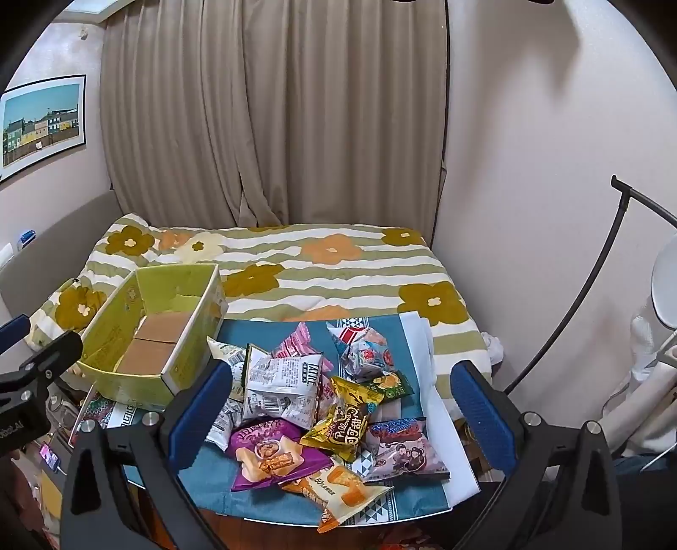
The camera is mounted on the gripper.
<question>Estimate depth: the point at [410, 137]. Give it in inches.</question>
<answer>About 48.5 inches.</answer>
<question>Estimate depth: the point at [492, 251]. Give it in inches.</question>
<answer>About 36.5 inches.</answer>
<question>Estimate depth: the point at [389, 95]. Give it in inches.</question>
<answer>About 43.2 inches.</answer>
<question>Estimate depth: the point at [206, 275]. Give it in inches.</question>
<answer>About 20.4 inches.</answer>
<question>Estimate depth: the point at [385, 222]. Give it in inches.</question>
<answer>About 61.2 inches.</answer>
